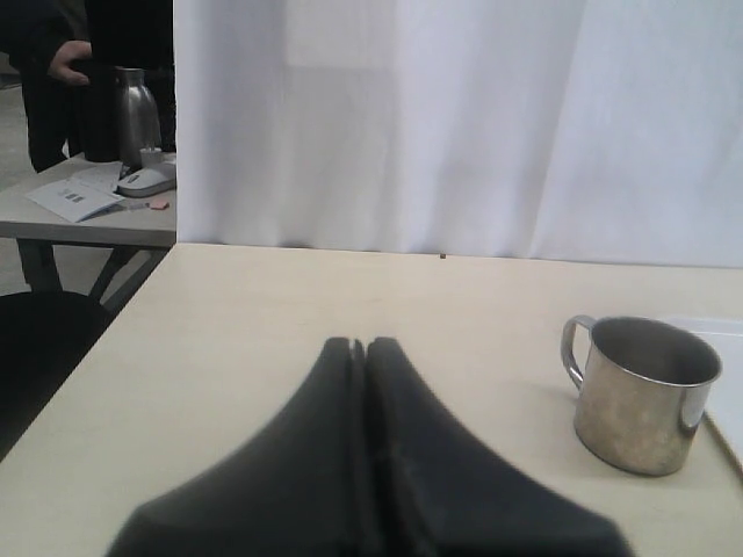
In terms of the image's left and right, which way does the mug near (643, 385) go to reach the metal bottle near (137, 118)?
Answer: left
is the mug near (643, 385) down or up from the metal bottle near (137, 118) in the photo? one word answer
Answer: down
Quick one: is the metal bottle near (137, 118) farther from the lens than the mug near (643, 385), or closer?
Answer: farther
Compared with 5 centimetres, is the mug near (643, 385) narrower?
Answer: no
